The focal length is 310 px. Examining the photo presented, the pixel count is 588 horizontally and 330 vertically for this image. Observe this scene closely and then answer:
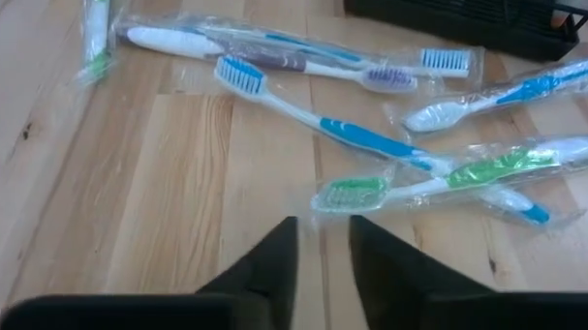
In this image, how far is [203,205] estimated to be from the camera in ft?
0.483

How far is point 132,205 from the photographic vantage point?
0.475 feet

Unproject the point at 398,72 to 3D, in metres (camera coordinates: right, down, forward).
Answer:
(0.063, -0.056, 0.189)

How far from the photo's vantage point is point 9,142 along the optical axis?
6.22 inches

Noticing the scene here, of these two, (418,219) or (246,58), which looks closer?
(418,219)

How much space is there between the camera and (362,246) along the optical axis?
88 millimetres

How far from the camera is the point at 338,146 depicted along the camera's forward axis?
0.170 meters

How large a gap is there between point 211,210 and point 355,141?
8.1 centimetres

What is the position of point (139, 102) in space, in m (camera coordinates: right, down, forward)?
(-0.087, -0.035, 0.177)

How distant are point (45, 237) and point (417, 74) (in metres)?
0.212

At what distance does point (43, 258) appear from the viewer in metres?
0.130

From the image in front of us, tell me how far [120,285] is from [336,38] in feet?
0.627

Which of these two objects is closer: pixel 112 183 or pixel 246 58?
pixel 112 183

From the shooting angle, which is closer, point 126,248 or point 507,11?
point 126,248

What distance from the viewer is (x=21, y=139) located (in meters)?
0.159

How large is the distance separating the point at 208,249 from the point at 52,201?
7.6cm

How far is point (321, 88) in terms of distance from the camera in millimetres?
191

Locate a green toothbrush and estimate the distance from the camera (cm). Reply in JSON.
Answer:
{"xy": [450, 180], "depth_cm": 15.5}
